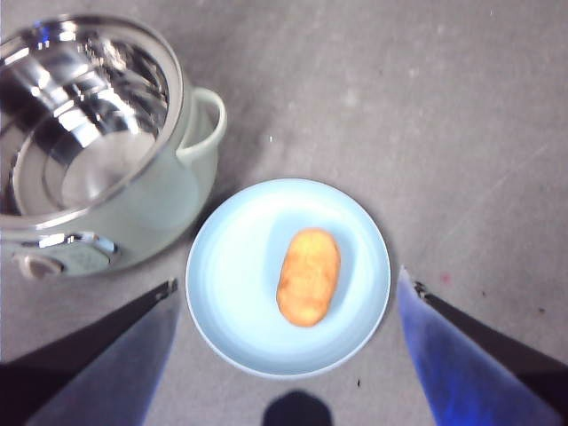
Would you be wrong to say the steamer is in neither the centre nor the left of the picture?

yes

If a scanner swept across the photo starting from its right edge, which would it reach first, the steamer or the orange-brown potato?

the orange-brown potato

